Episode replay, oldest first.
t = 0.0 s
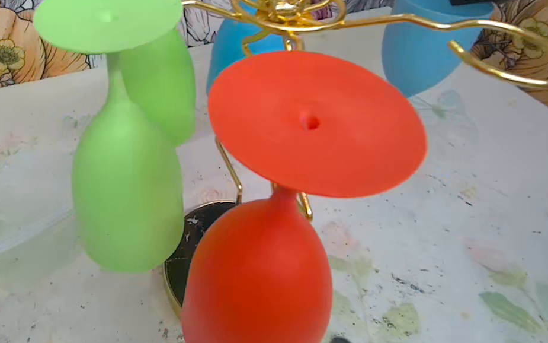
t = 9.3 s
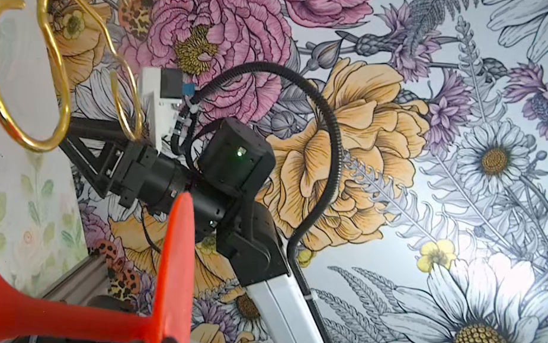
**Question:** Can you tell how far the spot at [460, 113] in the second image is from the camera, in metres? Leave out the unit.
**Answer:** 0.862

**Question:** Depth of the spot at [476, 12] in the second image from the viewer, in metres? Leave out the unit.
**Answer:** 0.846

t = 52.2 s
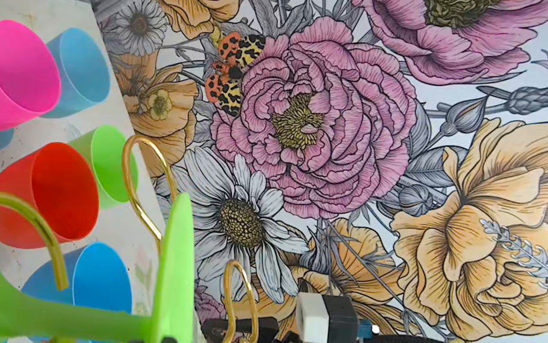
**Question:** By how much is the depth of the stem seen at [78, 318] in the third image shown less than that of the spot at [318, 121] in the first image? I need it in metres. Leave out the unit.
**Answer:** 0.068

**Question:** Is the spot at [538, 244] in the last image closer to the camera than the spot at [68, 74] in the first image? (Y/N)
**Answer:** N.

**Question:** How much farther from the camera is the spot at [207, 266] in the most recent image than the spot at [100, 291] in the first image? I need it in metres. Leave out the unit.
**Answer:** 0.496

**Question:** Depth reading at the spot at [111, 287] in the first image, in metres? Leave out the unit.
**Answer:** 0.406

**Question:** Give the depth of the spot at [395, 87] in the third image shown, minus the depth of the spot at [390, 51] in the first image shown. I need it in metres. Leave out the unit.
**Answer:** 0.292

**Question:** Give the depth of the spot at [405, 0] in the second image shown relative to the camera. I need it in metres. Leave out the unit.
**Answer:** 0.836

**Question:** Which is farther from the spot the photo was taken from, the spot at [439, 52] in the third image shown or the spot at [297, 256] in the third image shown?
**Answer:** spot at [297, 256] in the third image shown

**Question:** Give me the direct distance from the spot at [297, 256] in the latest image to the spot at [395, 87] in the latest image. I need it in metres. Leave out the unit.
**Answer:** 0.342

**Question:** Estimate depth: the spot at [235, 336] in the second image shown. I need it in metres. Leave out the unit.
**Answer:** 0.876

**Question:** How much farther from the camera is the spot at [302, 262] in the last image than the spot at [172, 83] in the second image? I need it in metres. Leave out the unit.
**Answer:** 0.441

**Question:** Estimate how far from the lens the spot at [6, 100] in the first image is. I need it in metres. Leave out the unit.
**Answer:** 0.545

